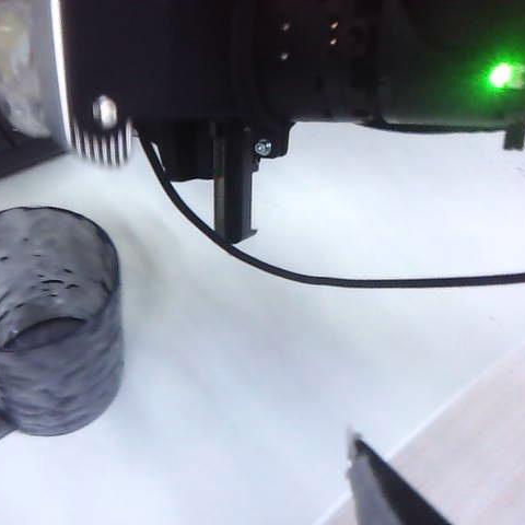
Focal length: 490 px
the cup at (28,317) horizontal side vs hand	left
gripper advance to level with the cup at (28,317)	18 cm
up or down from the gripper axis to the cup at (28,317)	down
